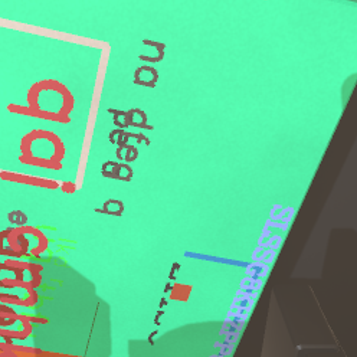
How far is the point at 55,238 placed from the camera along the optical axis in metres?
0.135

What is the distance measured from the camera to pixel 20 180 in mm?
126

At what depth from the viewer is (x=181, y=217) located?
13.5 cm

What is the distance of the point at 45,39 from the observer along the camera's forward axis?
4.36 inches

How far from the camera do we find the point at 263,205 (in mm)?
135

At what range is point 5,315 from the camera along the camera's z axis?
14.7cm
